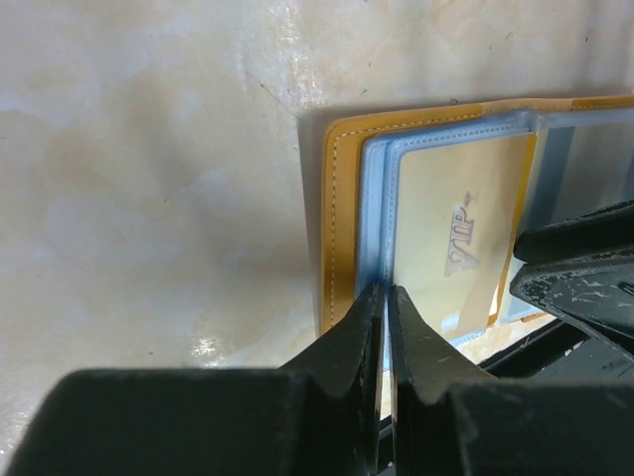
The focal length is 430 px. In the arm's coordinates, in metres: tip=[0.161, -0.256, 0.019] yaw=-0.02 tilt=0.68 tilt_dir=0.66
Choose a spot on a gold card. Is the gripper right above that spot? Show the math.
Gold card: at (462, 180)
Where the gripper would land: (370, 285)
Gap right in the picture ≈ 0.030 m
Gap up in the picture ≈ 0.037 m
Picture right, in the arm's axes = (cos(yaw), sin(yaw)) = (cos(-0.02), sin(-0.02)) = (1.000, -0.020)
Picture up, in the arm's axes = (-sin(yaw), cos(yaw)) = (0.020, 1.000)
Move = gap right * picture right + gap up * picture up = 0.030 * (1.000, -0.020) + 0.037 * (0.020, 1.000) = (0.031, 0.036) m
Target = tip + move = (0.161, -0.256) + (0.031, 0.036) = (0.192, -0.220) m
Distance to move = sqrt(0.031^2 + 0.036^2) = 0.048 m
Lined up (within 0.02 m)? 0.048 >= 0.02, so no
